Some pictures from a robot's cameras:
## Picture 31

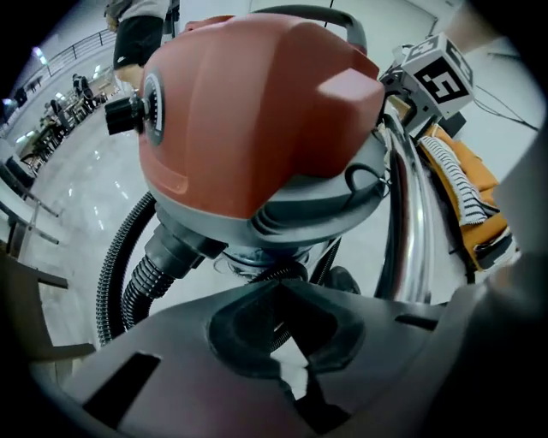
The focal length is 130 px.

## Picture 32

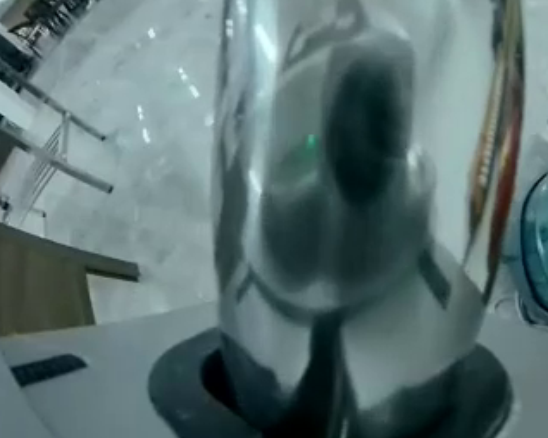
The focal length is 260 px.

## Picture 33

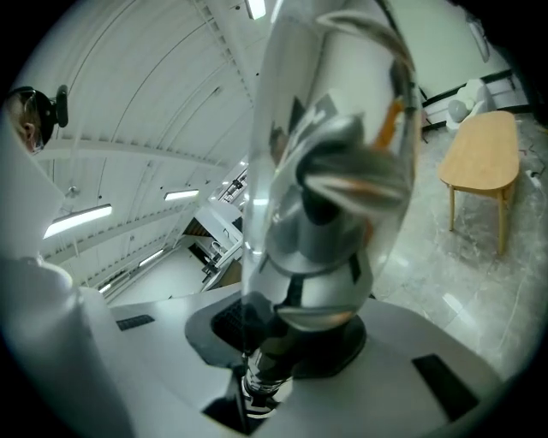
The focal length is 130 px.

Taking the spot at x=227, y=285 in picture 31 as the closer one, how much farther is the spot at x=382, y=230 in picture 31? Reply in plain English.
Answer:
15.5 centimeters, approximately.
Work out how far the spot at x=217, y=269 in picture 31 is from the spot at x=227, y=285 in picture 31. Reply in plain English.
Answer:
About 5.8 centimeters, straight-line.
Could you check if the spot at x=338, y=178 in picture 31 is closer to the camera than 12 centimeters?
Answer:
yes
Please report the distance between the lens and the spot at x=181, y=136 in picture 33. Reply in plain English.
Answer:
Around 177.3 centimeters.
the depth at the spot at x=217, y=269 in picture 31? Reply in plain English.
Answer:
About 34.2 centimeters.
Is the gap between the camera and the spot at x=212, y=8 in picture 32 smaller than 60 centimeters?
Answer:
no
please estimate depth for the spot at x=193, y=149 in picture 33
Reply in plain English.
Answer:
About 234.3 centimeters.
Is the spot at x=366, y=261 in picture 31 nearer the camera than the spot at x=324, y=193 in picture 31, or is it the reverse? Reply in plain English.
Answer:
The closer one is the spot at x=324, y=193 in picture 31.
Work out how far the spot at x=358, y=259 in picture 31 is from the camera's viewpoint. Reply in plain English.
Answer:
The spot at x=358, y=259 in picture 31 sits about 40.9 centimeters away.
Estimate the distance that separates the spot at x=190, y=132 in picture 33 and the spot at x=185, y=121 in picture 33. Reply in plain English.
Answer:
Straight line: 28.8 centimeters.
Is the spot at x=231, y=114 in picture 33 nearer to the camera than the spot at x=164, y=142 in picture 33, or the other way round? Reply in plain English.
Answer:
The spot at x=164, y=142 in picture 33 is closer.
